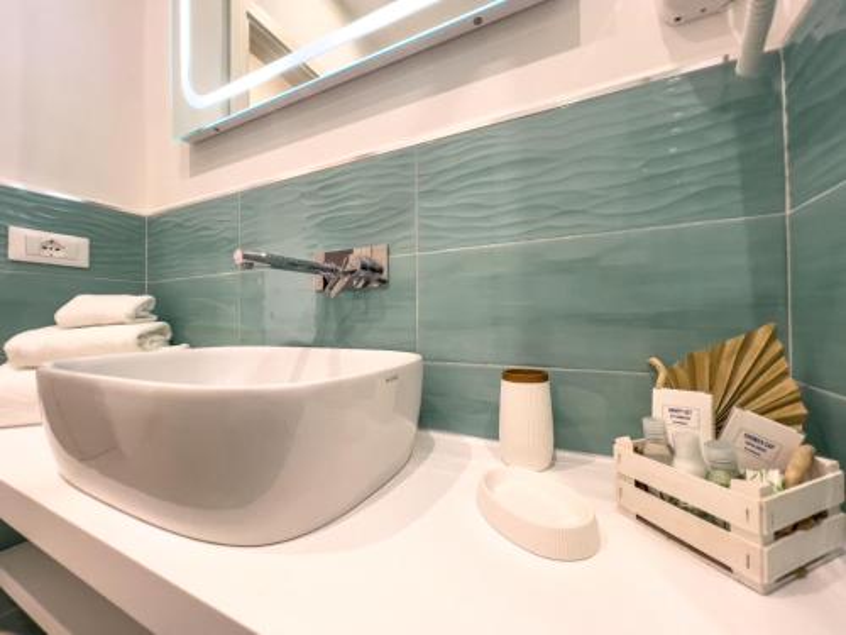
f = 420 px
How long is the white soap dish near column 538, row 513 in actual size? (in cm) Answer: 11.4
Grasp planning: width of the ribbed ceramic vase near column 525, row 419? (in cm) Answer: 5.7
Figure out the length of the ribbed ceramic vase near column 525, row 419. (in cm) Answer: 11.1
